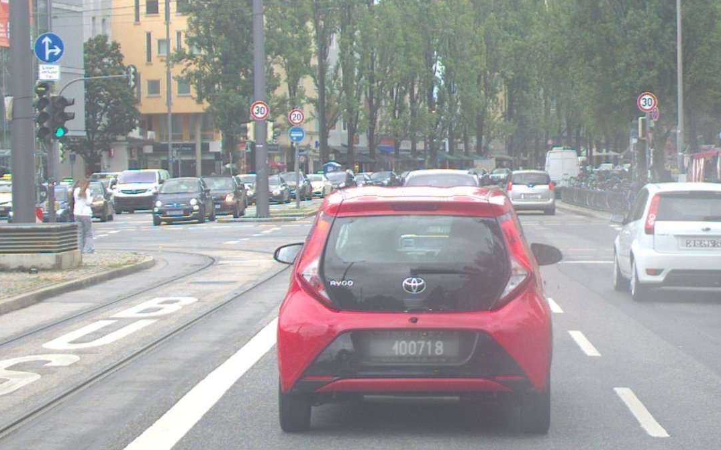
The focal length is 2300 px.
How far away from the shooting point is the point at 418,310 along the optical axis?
12711mm

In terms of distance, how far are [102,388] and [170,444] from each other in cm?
351

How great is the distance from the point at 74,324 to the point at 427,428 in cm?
1043

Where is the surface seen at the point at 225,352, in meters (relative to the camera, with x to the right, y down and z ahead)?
(-1.16, 1.09, 19.88)

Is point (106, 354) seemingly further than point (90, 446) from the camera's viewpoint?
Yes

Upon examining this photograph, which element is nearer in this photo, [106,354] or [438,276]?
[438,276]

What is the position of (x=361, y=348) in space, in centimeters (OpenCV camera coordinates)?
(1, 68, 1278)

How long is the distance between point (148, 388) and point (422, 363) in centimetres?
407

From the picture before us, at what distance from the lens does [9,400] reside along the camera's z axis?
1573cm

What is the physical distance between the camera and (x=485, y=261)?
12829 millimetres

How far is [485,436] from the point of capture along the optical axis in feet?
43.9

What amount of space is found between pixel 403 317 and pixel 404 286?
0.18 m

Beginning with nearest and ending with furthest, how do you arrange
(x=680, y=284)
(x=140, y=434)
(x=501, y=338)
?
(x=501, y=338)
(x=140, y=434)
(x=680, y=284)

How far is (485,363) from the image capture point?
41.5ft

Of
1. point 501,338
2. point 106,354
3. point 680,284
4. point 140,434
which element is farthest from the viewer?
point 680,284

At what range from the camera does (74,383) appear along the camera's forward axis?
16.9m

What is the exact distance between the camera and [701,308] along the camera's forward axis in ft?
87.0

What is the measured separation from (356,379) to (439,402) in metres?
0.48

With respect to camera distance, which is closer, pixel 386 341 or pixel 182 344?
pixel 386 341

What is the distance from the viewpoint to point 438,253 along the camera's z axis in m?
12.8

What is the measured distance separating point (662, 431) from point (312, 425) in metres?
2.31

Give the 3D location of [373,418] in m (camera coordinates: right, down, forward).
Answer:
(0.08, 1.21, 14.43)

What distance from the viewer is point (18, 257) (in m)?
34.5
